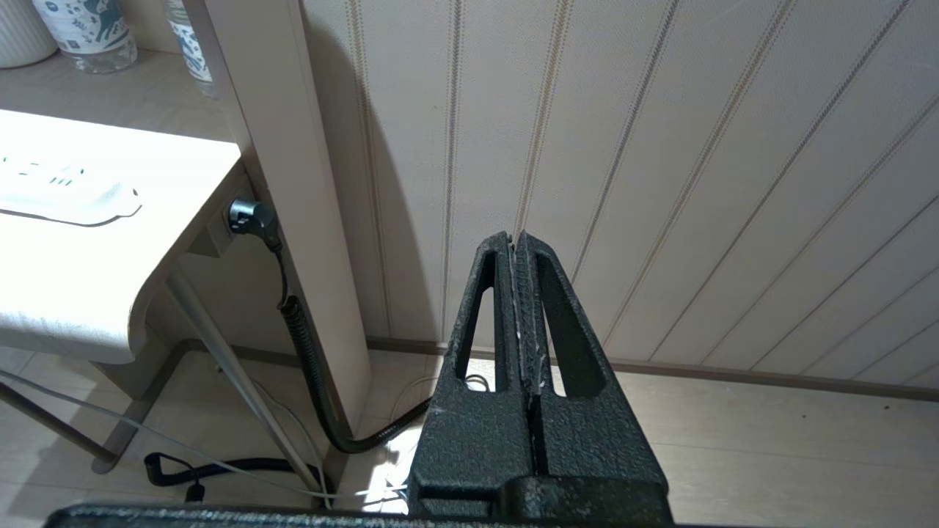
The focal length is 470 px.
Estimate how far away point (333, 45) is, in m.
0.60
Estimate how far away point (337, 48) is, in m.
0.60
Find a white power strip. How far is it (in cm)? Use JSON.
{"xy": [50, 189], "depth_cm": 36.7}
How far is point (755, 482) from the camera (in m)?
0.98
